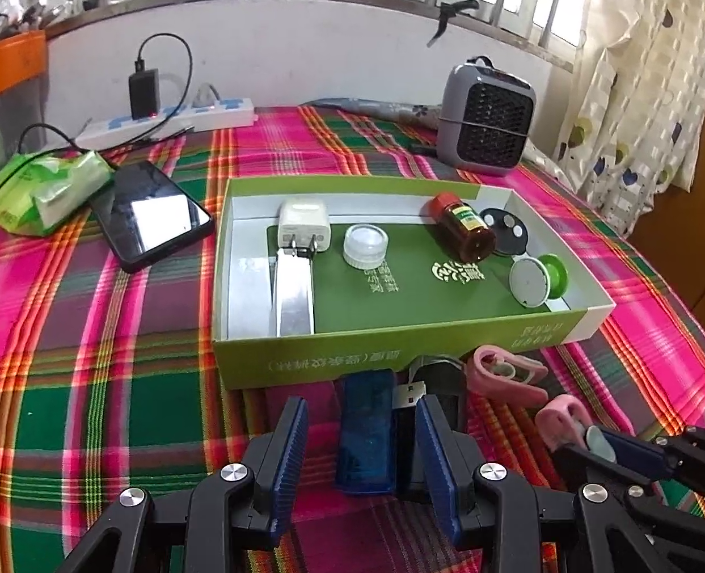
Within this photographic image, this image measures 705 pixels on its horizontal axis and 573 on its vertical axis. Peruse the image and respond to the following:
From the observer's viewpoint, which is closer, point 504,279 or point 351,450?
point 351,450

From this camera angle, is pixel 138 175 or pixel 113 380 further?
pixel 138 175

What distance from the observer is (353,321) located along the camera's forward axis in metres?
0.189

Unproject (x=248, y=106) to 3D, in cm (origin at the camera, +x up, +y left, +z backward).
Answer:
(24.5, 14.0, -41.4)

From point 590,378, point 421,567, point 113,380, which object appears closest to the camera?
point 421,567

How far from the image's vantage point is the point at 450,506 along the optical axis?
0.218ft

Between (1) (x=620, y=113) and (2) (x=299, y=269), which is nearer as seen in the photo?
(2) (x=299, y=269)

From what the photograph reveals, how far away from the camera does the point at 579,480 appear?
11.5cm

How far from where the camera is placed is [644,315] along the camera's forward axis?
0.806 feet

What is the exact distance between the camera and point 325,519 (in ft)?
0.372

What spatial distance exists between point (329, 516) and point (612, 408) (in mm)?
181

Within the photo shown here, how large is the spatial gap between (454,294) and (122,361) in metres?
0.199

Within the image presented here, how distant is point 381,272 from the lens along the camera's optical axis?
8.75 inches

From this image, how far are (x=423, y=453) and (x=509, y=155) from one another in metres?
0.388

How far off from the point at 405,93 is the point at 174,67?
400 millimetres

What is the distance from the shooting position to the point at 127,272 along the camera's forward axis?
195 millimetres

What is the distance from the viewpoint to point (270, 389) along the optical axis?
15.4 centimetres

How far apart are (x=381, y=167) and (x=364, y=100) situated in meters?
0.231

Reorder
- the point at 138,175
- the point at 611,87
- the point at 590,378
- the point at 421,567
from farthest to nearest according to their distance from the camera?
the point at 611,87
the point at 138,175
the point at 590,378
the point at 421,567

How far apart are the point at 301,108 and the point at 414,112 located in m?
0.179

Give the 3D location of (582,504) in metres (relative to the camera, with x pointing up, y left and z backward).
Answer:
(-0.049, -0.053, -0.056)

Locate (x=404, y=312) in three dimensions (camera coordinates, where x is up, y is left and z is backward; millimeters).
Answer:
(-15, -30, -200)

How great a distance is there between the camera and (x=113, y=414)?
128 mm
